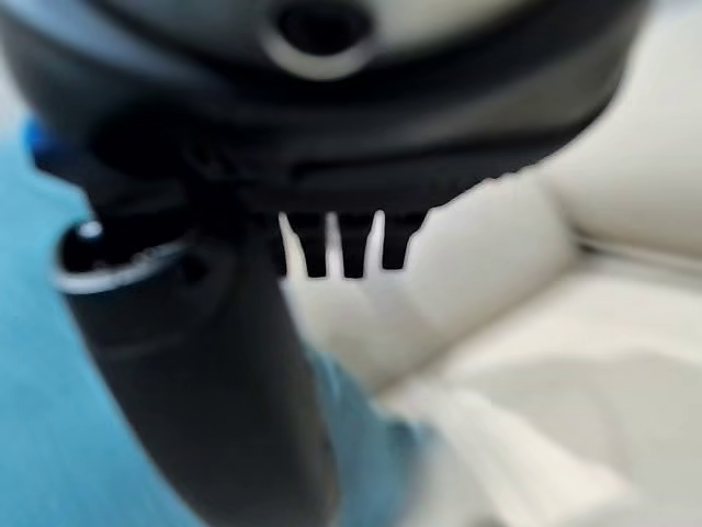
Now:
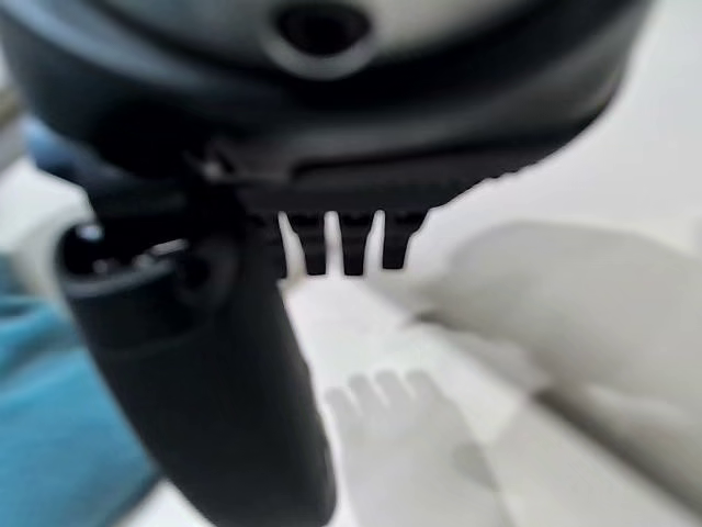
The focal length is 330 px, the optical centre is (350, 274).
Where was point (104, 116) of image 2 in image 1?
on the gripper
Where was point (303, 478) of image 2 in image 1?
on the gripper
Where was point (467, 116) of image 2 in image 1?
on the gripper
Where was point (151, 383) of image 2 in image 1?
on the gripper
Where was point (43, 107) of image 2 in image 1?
on the gripper
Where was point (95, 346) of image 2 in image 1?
on the gripper
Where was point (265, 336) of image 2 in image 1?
on the gripper
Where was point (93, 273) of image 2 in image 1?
on the gripper
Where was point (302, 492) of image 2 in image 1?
on the gripper
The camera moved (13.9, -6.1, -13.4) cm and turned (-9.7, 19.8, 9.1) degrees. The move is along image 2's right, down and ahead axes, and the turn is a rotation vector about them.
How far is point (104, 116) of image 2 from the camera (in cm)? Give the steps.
Same point in image 1: it moves with the camera, so can't triangulate
Depth: about 4.7 cm
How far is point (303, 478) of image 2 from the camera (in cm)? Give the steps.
Same point in image 1: it moves with the camera, so can't triangulate
Depth: about 9.0 cm
